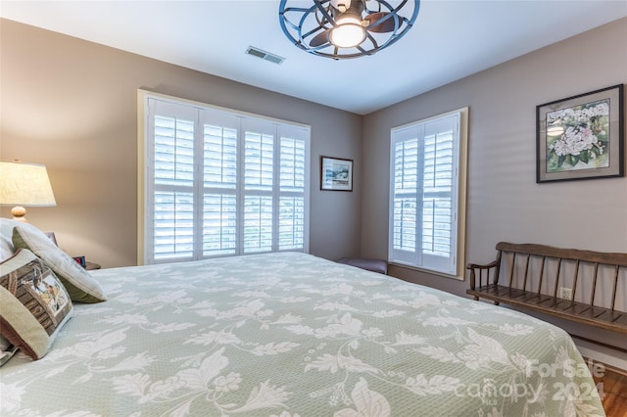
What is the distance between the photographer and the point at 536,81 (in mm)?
2471

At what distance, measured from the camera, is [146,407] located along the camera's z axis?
0.62 m

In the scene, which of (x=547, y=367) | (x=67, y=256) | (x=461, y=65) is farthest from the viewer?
(x=461, y=65)

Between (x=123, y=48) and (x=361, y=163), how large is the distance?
307cm

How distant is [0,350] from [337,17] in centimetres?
176

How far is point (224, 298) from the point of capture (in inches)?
54.0

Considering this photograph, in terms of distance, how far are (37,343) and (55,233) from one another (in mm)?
2012

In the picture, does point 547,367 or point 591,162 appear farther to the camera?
point 591,162

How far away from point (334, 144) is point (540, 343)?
10.9 ft

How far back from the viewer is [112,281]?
1604 millimetres

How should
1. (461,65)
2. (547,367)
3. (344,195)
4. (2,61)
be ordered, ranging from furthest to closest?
(344,195) > (461,65) > (2,61) > (547,367)

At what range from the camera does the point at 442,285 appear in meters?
3.16

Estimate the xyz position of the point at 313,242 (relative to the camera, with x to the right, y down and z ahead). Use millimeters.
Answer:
(7, 460, 3785)

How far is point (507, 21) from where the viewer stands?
6.82 feet

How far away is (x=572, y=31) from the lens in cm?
220

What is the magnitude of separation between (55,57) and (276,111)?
2.02m

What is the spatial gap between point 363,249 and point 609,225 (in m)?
2.62

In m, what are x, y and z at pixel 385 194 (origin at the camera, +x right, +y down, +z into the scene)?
(1.00, -0.20, 3.86)

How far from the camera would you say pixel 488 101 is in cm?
280

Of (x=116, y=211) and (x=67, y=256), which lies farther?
(x=116, y=211)

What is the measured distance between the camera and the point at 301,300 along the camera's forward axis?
1.36m

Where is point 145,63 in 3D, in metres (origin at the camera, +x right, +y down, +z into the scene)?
(-1.60, -1.39, 2.65)

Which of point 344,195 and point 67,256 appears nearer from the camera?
point 67,256
